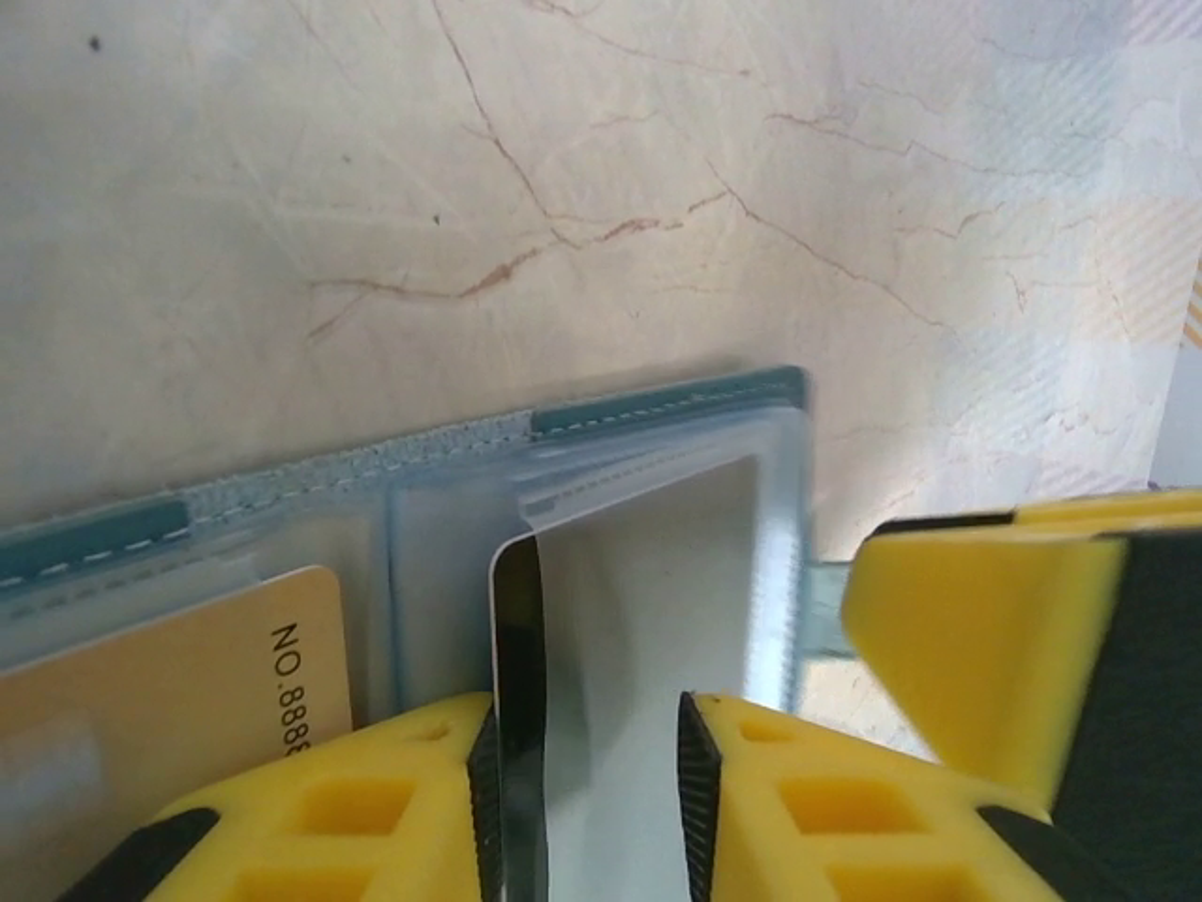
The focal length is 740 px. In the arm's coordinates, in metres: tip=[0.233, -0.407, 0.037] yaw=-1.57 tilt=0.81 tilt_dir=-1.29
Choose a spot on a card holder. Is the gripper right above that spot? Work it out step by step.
Card holder: at (648, 401)
Spot straight below the gripper: (531, 694)
Gap right in the image ≈ 0.027 m
Gap up in the image ≈ 0.037 m
Image right, in the arm's axes = (cos(yaw), sin(yaw)) = (cos(-1.57), sin(-1.57)) = (0.001, -1.000)
Image up, in the arm's axes = (-sin(yaw), cos(yaw)) = (1.000, 0.001)
Move = gap right * image right + gap up * image up = 0.027 * (0.001, -1.000) + 0.037 * (1.000, 0.001) = (0.037, -0.027) m
Goal = tip + move = (0.233, -0.407) + (0.037, -0.027) = (0.270, -0.434) m
Length of the move = sqrt(0.037^2 + (-0.027)^2) = 0.046 m
Lined up (within 0.02 m)? 0.046 >= 0.02, so no
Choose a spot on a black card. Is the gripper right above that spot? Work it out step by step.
Black card: at (521, 705)
Spot straight below the gripper: (531, 694)
Gap right in the image ≈ -0.002 m
Gap up in the image ≈ 0.000 m
Image right, in the arm's axes = (cos(yaw), sin(yaw)) = (cos(-1.57), sin(-1.57)) = (0.001, -1.000)
Image up, in the arm's axes = (-sin(yaw), cos(yaw)) = (1.000, 0.001)
Move = gap right * image right + gap up * image up = -0.002 * (0.001, -1.000) + 0.000 * (1.000, 0.001) = (0.000, 0.002) m
Goal = tip + move = (0.233, -0.407) + (0.000, 0.002) = (0.233, -0.405) m
Length of the move = sqrt(0.000^2 + 0.002^2) = 0.002 m
Lined up (within 0.02 m)? 0.002 < 0.02, so yes
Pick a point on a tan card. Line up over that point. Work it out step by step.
Tan card: at (186, 686)
Spot straight below the gripper: (531, 694)
Gap right in the image ≈ -0.042 m
Gap up in the image ≈ 0.020 m
Image right, in the arm's axes = (cos(yaw), sin(yaw)) = (cos(-1.57), sin(-1.57)) = (0.001, -1.000)
Image up, in the arm's axes = (-sin(yaw), cos(yaw)) = (1.000, 0.001)
Move = gap right * image right + gap up * image up = -0.042 * (0.001, -1.000) + 0.020 * (1.000, 0.001) = (0.020, 0.042) m
Goal = tip + move = (0.233, -0.407) + (0.020, 0.042) = (0.253, -0.365) m
Length of the move = sqrt(0.020^2 + 0.042^2) = 0.047 m
Lined up before moving (within 0.02 m)? 0.047 >= 0.02, so no
